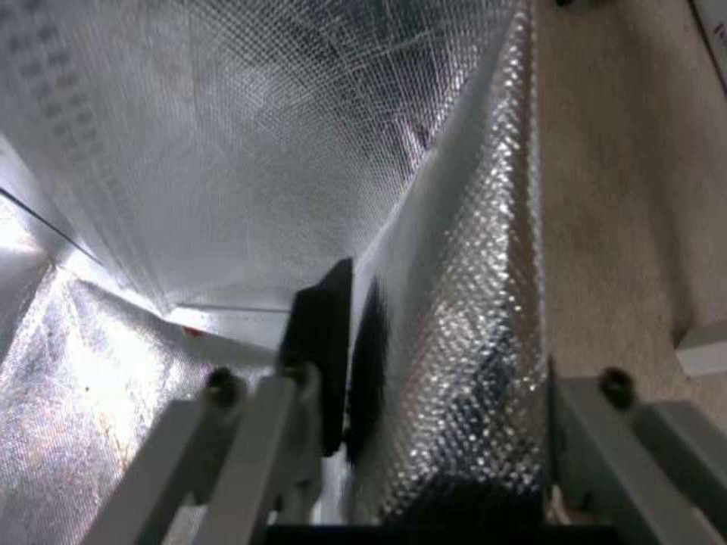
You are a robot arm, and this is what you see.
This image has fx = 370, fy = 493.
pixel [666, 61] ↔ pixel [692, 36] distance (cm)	12
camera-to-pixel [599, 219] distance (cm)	50
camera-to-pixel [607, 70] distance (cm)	59
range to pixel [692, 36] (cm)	71
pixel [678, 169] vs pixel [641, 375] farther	pixel [678, 169]
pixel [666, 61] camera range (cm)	66
